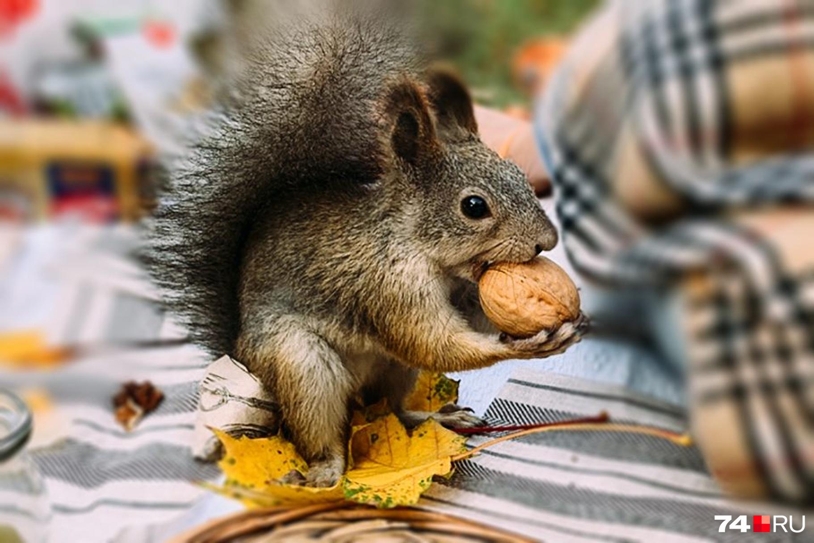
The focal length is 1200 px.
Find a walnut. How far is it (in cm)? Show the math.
Position in the image: (528, 296)
Opposite edges: (480, 294), (579, 300)
Apparent span = sqrt((579 - 480)^2 + (300 - 294)^2) = 99 px
Physical span: about 4.0 cm
Depth = focal length * physical span / apparent span = 1200 * 4.0 / 99 = 48.5 cm
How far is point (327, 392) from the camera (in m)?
0.521
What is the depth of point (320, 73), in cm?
50.5
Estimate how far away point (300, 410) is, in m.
0.522
